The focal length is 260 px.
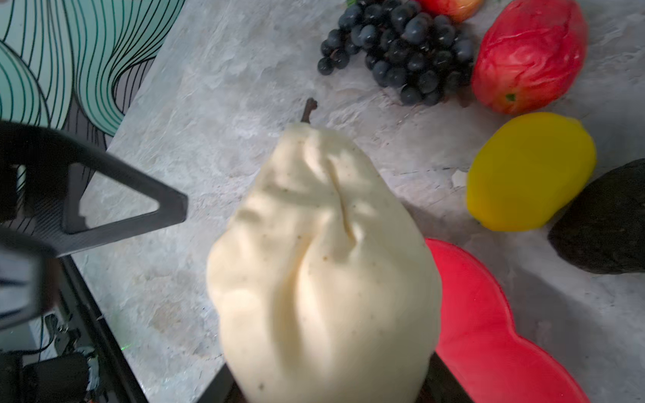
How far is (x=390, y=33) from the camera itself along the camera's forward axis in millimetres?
218

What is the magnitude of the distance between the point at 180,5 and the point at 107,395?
626mm

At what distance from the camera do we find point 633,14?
189 millimetres

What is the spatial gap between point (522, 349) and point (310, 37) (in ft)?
1.18

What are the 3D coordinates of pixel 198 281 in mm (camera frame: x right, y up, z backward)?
(-156, -94, -337)

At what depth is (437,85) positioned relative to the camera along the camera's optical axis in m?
0.21

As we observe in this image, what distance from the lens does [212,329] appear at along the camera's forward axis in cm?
31.4

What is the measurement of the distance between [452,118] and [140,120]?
501 millimetres

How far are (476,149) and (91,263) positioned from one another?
581 mm

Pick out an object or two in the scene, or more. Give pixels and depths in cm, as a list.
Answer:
- red apple [530, 52]: 16.2 cm
- beige pear [323, 282]: 5.4 cm

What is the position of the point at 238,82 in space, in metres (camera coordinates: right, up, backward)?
(-0.120, 0.162, -0.371)

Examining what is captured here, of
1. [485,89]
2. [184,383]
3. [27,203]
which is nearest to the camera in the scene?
[27,203]

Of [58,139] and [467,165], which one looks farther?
[467,165]

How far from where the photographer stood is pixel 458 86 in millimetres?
216

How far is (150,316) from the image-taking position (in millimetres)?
363

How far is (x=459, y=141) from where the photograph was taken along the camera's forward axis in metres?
0.23

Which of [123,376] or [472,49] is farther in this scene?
[123,376]

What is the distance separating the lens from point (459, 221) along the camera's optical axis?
0.22m
